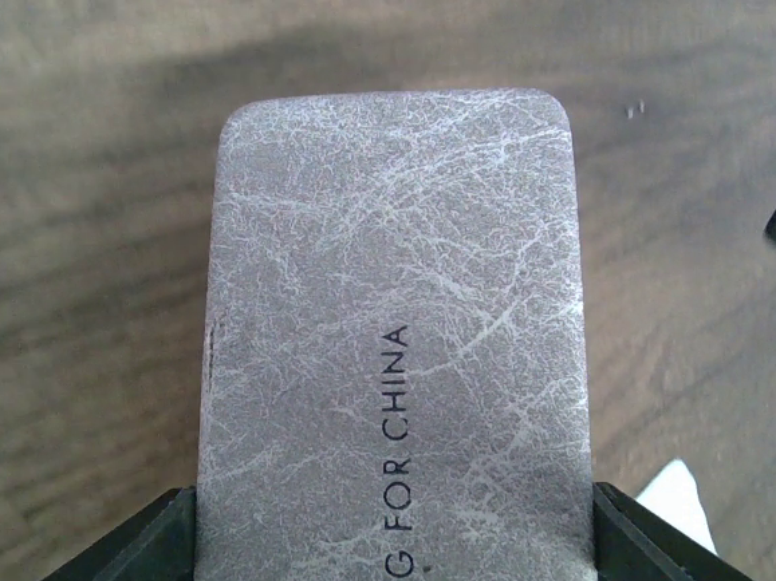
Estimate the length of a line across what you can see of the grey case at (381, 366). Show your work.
Real size ≈ 6.2 cm
Edge pixels: (204, 368), (584, 365)
Size in the image = √((584 - 204)² + (368 - 365)²) = 380 px
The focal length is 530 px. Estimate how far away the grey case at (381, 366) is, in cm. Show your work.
Depth = focal length · real size / size in the image = 530 · 6.2 / 380 = 8.6 cm
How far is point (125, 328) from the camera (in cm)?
11.4
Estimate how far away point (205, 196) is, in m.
0.123
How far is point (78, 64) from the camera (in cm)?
11.1
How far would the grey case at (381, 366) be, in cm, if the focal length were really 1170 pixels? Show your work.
Depth = focal length · real size / size in the image = 1170 · 6.2 / 380 = 19.1 cm
